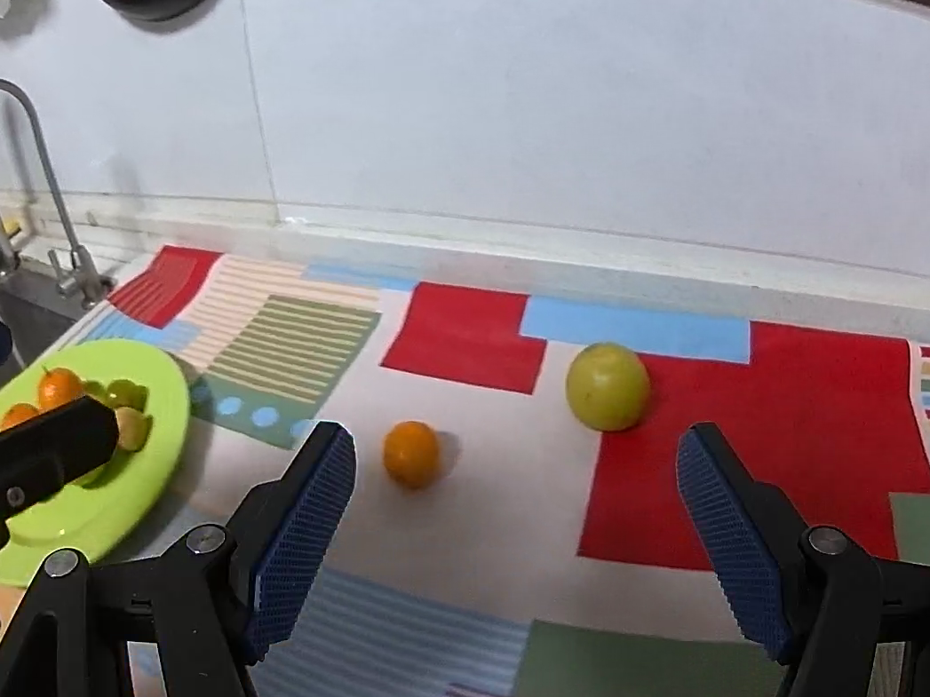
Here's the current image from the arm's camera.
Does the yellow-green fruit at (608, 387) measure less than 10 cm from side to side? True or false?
true
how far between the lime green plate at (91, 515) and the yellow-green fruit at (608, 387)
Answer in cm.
31.6 cm
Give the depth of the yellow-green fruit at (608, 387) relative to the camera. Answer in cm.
28.8 cm
